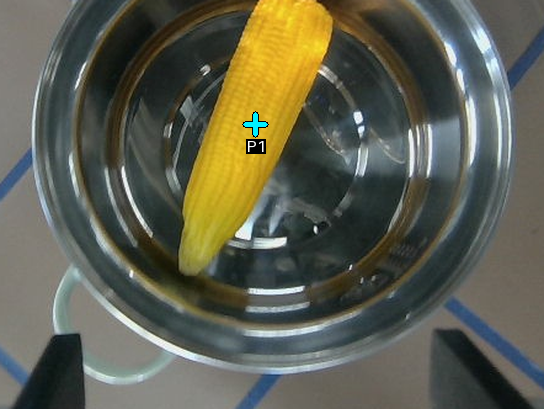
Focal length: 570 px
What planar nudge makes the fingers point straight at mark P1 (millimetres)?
Right by 14 millimetres; up by 49 millimetres
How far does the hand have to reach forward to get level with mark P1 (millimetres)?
166 millimetres
